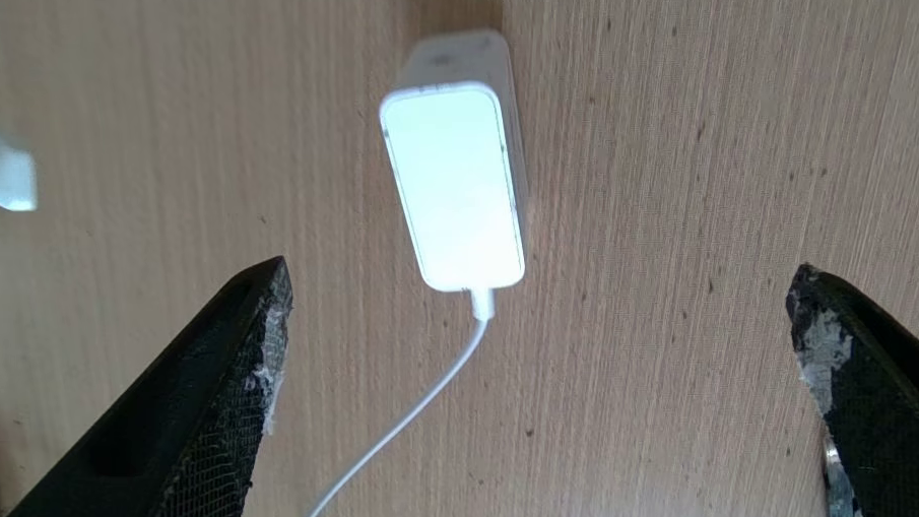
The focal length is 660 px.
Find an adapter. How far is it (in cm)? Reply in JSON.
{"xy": [450, 123], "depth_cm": 15.1}
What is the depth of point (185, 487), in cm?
7.3
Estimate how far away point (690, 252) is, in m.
0.21
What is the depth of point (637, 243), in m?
0.21
